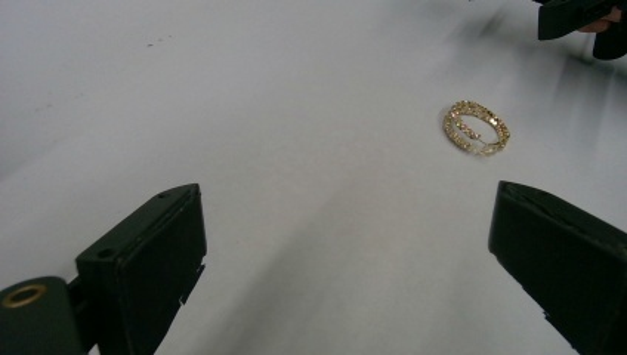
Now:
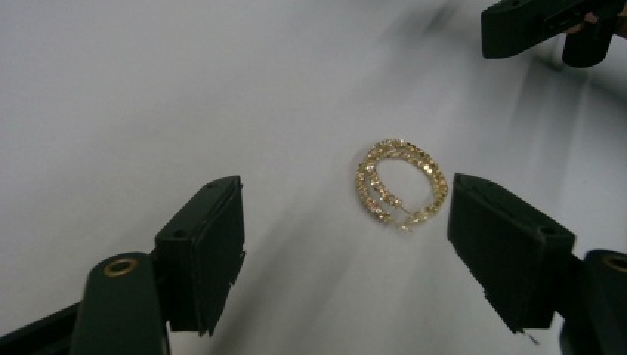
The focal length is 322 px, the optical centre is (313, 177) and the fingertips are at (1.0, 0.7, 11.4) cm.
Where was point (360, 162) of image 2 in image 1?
[446, 114]
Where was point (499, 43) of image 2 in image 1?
[551, 28]
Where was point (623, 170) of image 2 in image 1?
out of view
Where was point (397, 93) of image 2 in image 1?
[465, 74]
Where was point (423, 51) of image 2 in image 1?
[480, 48]
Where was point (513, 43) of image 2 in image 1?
[562, 27]
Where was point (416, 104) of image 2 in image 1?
[480, 81]
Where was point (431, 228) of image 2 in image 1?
[500, 157]
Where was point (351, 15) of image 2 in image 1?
[422, 22]
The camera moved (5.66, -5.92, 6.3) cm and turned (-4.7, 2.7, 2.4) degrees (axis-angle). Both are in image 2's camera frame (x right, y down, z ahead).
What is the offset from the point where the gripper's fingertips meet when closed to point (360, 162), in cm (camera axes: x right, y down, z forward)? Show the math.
In image 1: (446, 114)
Lens distortion: small
With the camera's turn undone = (446, 114) rotated by (4.7, -2.7, -2.4) degrees = (428, 82)
Parallax in y = 82 - 162 = -80 px
Pixels from centre = 82 - 177 = -95 px
Depth = (focal length * move down - pixels from centre * move ahead) / parallax = (322 * (-5.92) - (-95) * 6.3) / (-80) = (-1906.24 - (-598.5)) / (-80) = -1307.74 / (-80) = 16.3 cm
Right of the camera = (x - centre x) * depth / focal length = (360 - 313) * 16.3 / 322 = 2.4 cm
Down from the camera = (y - centre y) * depth / focal length = (162 - 177) * 16.3 / 322 = -0.8 cm
Offset = (right, down, depth) - fingertips = (2.4, -0.8, 16.3) - (1.0, 0.7, 11.4) = (1.4, -1.5, 4.9) cm
Would closing now pinch that exact spot? no
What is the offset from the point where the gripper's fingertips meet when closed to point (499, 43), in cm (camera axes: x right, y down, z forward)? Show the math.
In image 1: (551, 28)
Lens distortion: small
With the camera's turn undone = (551, 28) rotated by (4.7, -2.7, -2.4) degrees = (531, -10)
Parallax in y = -10 - 43 = -53 px
Pixels from centre = -10 - 177 = -187 px
Depth = (focal length * move down - pixels from centre * move ahead) / parallax = (322 * (-5.92) - (-187) * 6.3) / (-53) = (-1906.24 - (-1178.1)) / (-53) = -728.14 / (-53) = 13.7 cm
Right of the camera = (x - centre x) * depth / focal length = (499 - 313) * 13.7 / 322 = 7.9 cm
Down from the camera = (y - centre y) * depth / focal length = (43 - 177) * 13.7 / 322 = -5.7 cm
Offset = (right, down, depth) - fingertips = (7.9, -5.7, 13.7) - (1.0, 0.7, 11.4) = (6.9, -6.4, 2.3) cm
Would closing now pinch that exact spot? no
